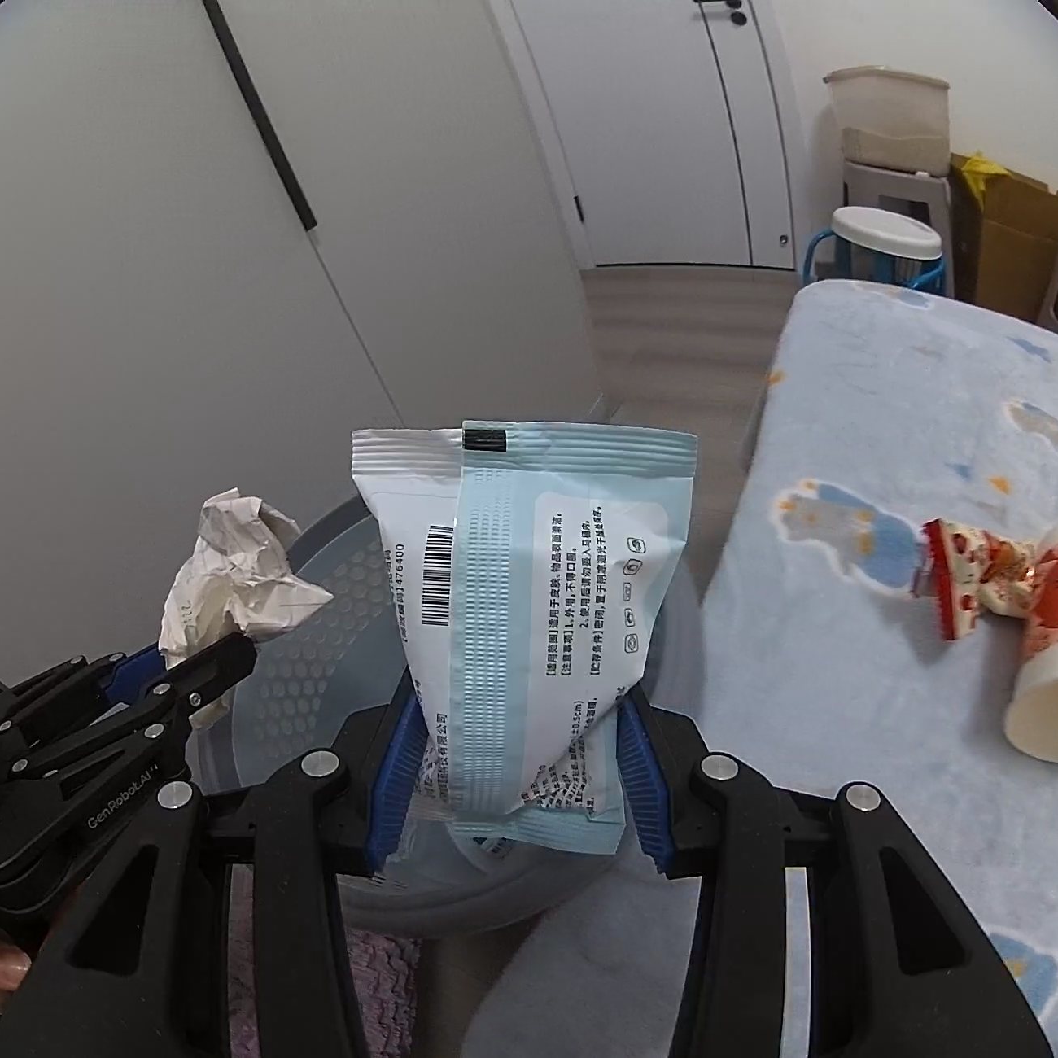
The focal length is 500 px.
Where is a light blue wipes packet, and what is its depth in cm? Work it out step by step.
Pixel: (570, 516)
Edges: (451, 625), (649, 643)
Size in pixels = sqrt((649 - 451)^2 + (643 - 625)^2) = 199 px
Physical size: about 4.0 cm
Distance from the camera = focal length * physical size / size in pixels = 500 * 4.0 / 199 = 10.1 cm
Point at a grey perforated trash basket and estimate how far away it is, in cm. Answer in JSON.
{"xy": [336, 666], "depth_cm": 33.6}
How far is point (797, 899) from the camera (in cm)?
11.8
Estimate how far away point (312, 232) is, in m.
0.41
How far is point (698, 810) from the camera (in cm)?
6.8
